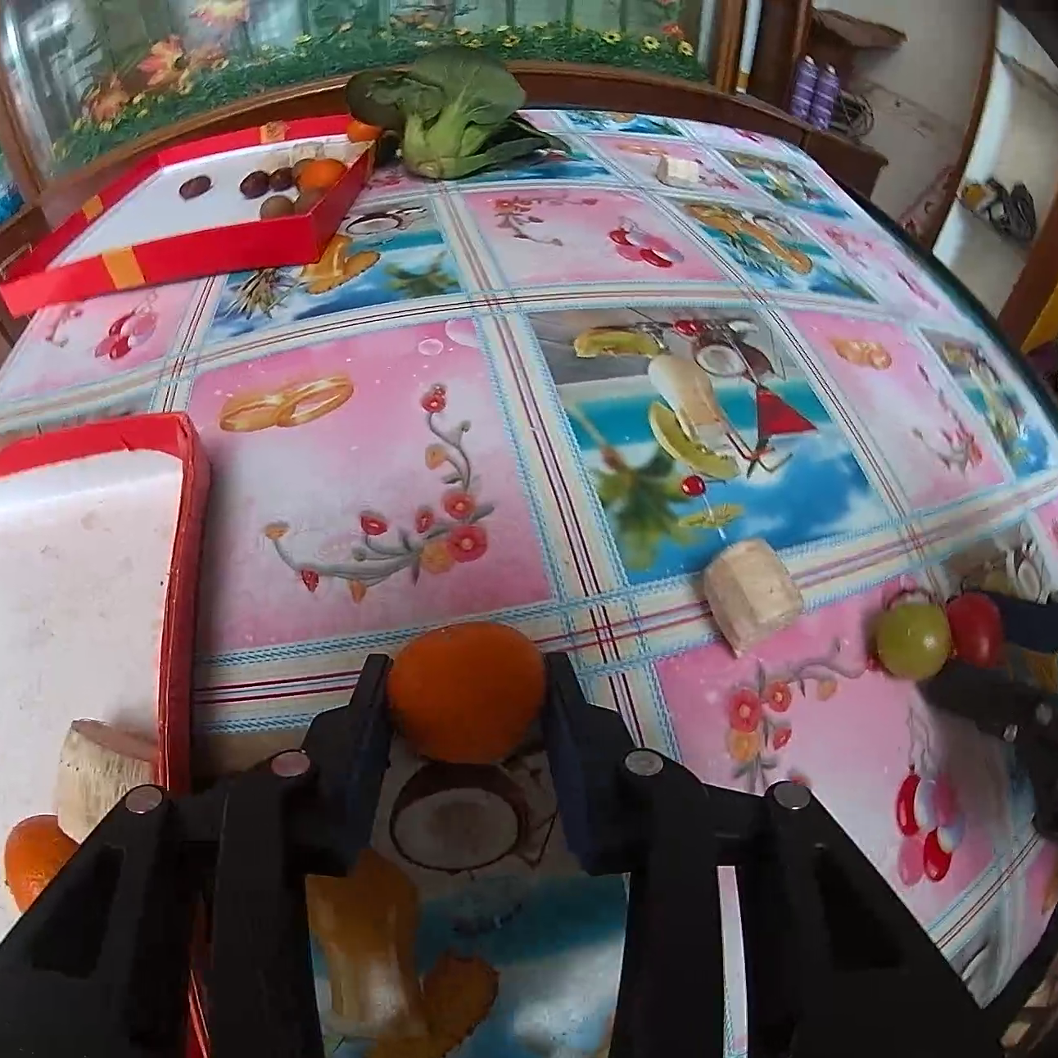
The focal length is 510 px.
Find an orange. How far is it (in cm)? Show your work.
Location: (464, 690)
Edge pixels: (387, 693), (543, 693)
Span in the image = 543 - 387 = 156 px
Real span ≈ 3.3 cm
Distance from the camera = focal length * real span / span in the image = 510 * 3.3 / 156 = 10.8 cm
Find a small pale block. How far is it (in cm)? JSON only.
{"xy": [677, 170], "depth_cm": 28.2}
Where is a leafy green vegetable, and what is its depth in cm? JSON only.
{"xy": [450, 115], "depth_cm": 24.7}
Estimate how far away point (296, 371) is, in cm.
18.7
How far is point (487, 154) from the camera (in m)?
0.280
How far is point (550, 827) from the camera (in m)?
0.108
